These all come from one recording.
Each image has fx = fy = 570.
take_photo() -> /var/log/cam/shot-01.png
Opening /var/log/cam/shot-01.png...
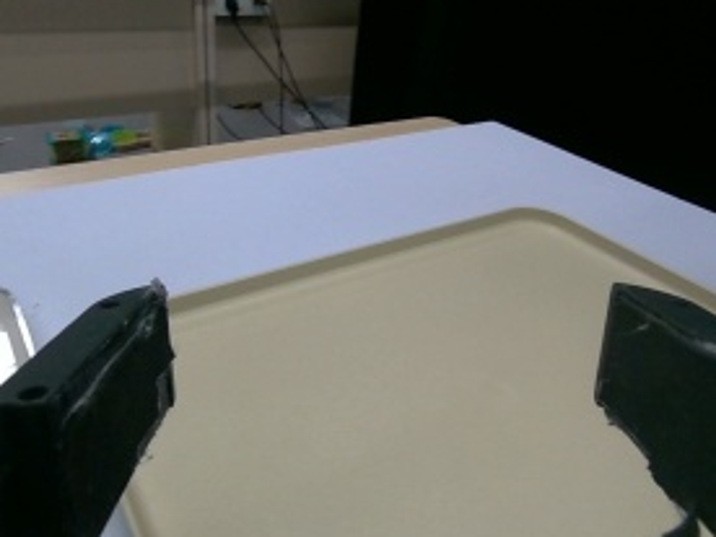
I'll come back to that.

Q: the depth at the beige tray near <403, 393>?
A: 300 millimeters
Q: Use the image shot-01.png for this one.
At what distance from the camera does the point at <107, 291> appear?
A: 355 millimeters
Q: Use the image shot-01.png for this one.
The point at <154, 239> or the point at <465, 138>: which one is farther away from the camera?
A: the point at <465, 138>
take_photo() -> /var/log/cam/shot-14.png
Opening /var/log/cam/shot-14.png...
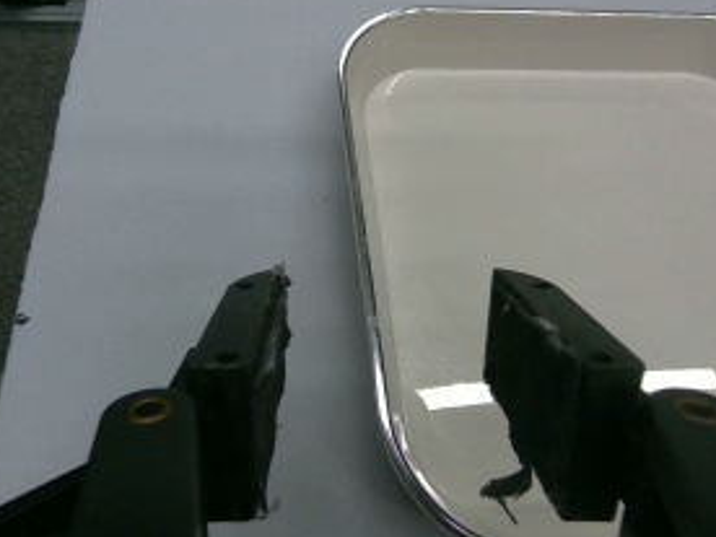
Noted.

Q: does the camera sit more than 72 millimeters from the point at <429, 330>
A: yes
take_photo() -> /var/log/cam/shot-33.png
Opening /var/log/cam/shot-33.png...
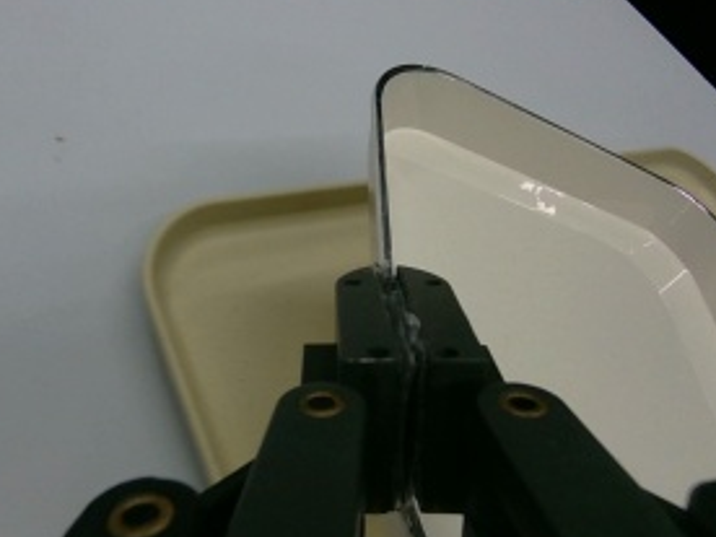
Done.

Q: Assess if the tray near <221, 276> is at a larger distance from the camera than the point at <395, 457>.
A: yes
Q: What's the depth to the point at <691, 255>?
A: 222 millimeters
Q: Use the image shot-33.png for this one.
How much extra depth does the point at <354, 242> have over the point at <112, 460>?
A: 59 millimeters
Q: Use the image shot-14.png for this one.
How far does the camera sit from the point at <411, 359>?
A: 148 millimeters
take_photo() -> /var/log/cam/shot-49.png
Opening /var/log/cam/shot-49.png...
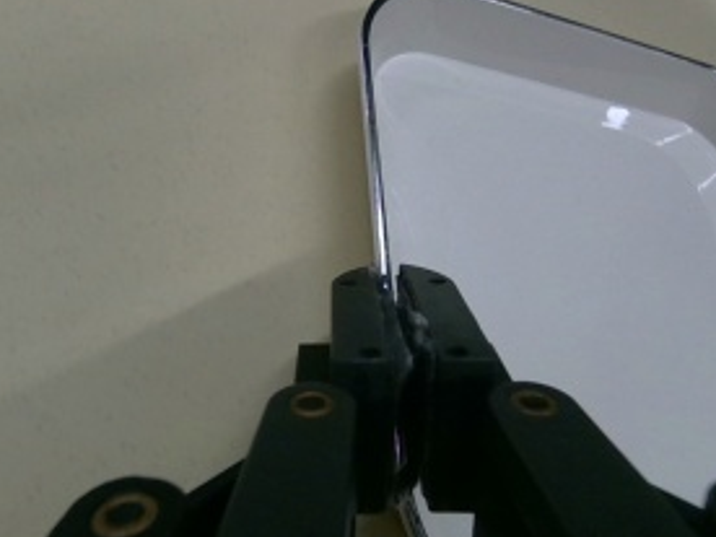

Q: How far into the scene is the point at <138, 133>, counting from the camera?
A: 142 millimeters
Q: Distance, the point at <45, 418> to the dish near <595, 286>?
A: 156 millimeters
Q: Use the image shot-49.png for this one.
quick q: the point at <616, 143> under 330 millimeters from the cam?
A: yes
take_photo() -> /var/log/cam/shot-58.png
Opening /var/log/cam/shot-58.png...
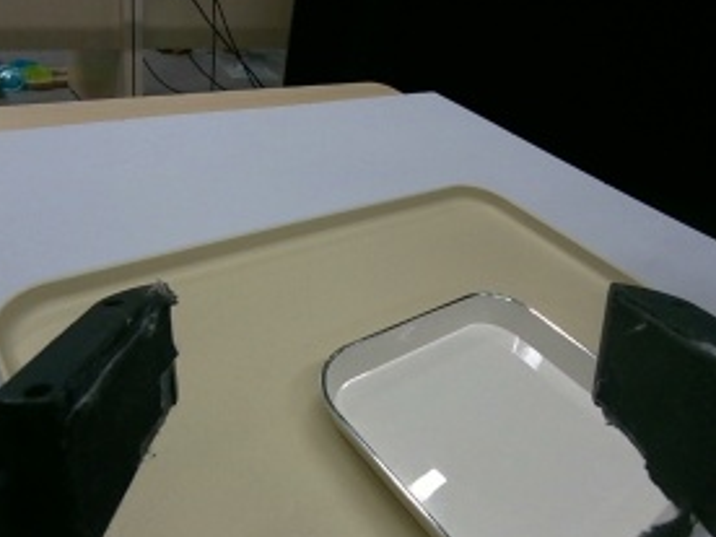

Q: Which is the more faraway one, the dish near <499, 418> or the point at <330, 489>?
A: the dish near <499, 418>
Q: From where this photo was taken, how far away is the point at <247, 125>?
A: 545 millimeters
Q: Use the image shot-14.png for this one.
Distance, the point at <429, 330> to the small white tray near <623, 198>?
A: 81 millimeters
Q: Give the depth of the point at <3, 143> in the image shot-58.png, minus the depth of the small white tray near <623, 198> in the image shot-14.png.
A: 241 millimeters
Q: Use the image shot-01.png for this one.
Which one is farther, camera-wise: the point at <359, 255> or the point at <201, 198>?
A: the point at <201, 198>
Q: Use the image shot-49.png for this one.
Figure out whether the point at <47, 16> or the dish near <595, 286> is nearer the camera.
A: the point at <47, 16>
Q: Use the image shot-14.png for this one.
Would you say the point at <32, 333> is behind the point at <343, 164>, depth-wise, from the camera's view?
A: no
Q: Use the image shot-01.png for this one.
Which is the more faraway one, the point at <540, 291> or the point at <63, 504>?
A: the point at <540, 291>
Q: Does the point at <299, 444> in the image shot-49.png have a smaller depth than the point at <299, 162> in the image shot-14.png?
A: yes
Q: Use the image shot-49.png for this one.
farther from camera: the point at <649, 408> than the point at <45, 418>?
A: yes
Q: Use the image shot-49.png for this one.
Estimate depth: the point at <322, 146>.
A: 165 millimeters
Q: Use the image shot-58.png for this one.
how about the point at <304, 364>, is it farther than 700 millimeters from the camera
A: no
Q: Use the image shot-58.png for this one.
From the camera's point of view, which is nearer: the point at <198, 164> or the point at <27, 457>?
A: the point at <27, 457>
